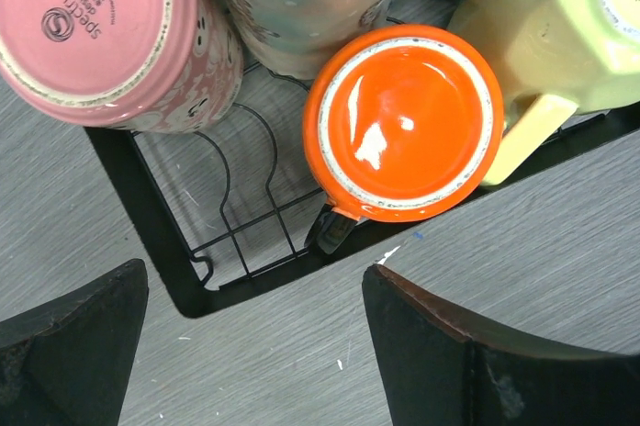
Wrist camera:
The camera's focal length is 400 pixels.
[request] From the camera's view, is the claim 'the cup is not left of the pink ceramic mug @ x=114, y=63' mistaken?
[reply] No
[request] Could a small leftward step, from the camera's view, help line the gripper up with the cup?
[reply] No
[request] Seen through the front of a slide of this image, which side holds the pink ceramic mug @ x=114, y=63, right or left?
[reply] Left
